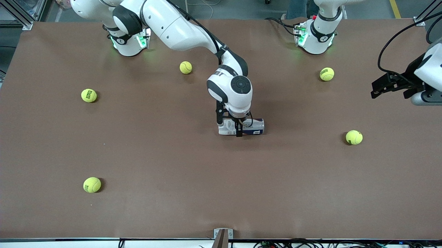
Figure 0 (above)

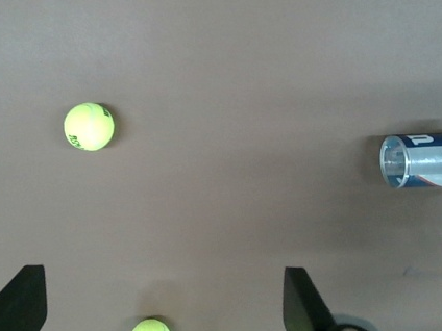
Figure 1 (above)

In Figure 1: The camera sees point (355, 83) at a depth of 60.3cm.
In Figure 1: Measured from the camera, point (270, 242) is 65.7cm away.
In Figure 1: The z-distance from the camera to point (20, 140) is 59.3cm.
